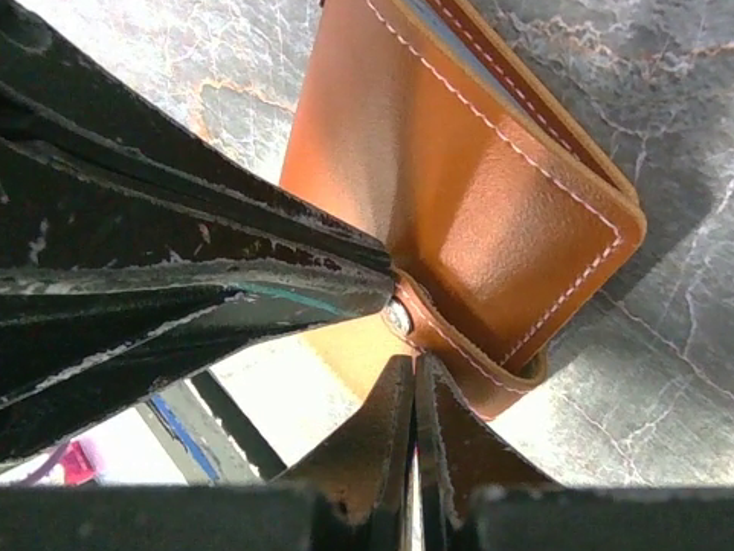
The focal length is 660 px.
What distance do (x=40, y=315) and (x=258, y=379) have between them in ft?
0.590

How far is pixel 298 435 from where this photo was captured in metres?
0.269

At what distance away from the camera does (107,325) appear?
4.16 inches

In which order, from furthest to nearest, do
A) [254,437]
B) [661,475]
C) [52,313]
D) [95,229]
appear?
[254,437]
[661,475]
[52,313]
[95,229]

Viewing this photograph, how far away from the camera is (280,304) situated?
12.2 centimetres

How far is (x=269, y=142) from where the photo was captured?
0.195 metres

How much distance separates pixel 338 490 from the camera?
0.247 ft

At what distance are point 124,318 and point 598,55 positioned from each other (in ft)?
0.282

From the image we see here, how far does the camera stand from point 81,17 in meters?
0.272

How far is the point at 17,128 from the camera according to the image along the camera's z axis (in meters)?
0.078

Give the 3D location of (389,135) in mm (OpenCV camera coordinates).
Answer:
(5, -27, 126)

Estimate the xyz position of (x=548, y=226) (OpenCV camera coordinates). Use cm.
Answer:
(3.0, -0.8, 10.8)

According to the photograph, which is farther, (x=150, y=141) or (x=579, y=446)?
(x=579, y=446)

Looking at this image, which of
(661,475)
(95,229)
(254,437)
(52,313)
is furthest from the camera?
(254,437)

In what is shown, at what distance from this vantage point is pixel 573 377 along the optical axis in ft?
0.441

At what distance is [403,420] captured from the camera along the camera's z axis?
0.101 m

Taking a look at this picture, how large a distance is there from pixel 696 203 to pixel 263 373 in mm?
203

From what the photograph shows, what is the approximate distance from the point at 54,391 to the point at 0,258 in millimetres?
60

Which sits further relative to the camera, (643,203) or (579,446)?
(579,446)

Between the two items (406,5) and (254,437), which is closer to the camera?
(406,5)

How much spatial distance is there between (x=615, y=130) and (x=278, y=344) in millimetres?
167

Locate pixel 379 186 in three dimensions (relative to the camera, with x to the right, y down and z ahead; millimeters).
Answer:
(3, -18, 134)
